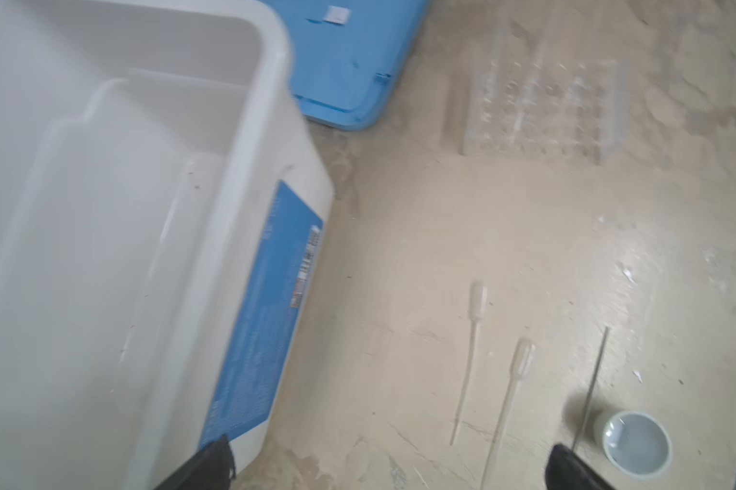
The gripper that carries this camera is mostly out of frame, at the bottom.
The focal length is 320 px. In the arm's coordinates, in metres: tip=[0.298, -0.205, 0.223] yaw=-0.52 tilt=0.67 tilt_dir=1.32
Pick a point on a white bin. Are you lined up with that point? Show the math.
White bin: at (128, 147)
Where the gripper would land, going straight down: (433, 377)
Error right in the image: about -0.281 m
Error up in the image: about 0.207 m
Image right, in the arm's axes = (cos(yaw), sin(yaw)) = (cos(-0.52), sin(-0.52)) = (0.868, -0.497)
Image up, in the arm's axes = (-sin(yaw), cos(yaw)) = (0.497, 0.868)
Move = error right * image right + error up * image up = -0.281 * (0.868, -0.497) + 0.207 * (0.497, 0.868) = (-0.141, 0.319) m
New position = tip + move = (0.298, -0.205) + (-0.141, 0.319) = (0.157, 0.114) m
Length of the move = sqrt((-0.141)^2 + 0.319^2) = 0.349 m
Lined up (within 0.02 m)? 0.349 >= 0.02, so no
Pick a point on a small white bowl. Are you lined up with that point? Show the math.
Small white bowl: at (633, 437)
Where the gripper would land, going straight down: (433, 377)
Error right in the image: about 0.158 m
Error up in the image: about -0.041 m
Image right, in the arm's axes = (cos(yaw), sin(yaw)) = (cos(-0.52), sin(-0.52)) = (0.868, -0.497)
Image up, in the arm's axes = (-sin(yaw), cos(yaw)) = (0.497, 0.868)
Move = error right * image right + error up * image up = 0.158 * (0.868, -0.497) + (-0.041) * (0.497, 0.868) = (0.117, -0.114) m
New position = tip + move = (0.298, -0.205) + (0.117, -0.114) = (0.415, -0.319) m
Length of the move = sqrt(0.117^2 + (-0.114)^2) = 0.163 m
Lined up (within 0.02 m)? 0.163 >= 0.02, so no
